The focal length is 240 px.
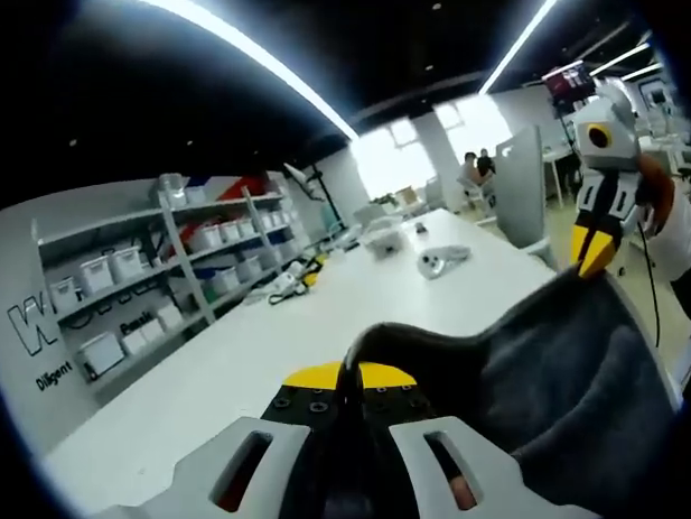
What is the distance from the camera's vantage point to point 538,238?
59.0 centimetres

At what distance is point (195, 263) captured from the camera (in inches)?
108.11

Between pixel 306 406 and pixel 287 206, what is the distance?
4762 mm

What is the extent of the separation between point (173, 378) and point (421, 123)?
6101 millimetres

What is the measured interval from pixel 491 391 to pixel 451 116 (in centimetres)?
625.5

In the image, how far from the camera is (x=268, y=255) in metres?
3.42

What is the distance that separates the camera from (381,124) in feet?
16.50

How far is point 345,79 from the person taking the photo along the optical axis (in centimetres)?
305.4

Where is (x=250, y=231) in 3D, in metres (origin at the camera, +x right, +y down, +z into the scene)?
(-1.347, -0.395, 3.163)

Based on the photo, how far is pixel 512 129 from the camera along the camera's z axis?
4198 millimetres

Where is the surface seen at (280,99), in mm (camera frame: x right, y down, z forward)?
(-944, -2327, 2794)

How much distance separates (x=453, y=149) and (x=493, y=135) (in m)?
1.25

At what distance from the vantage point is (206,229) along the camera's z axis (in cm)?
238.6

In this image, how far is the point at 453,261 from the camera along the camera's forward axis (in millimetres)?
481

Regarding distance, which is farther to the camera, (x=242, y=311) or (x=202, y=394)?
(x=242, y=311)

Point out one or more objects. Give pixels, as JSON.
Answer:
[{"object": "towel", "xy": [563, 381]}]

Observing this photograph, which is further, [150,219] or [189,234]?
[189,234]

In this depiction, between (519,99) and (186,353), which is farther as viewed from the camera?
(519,99)
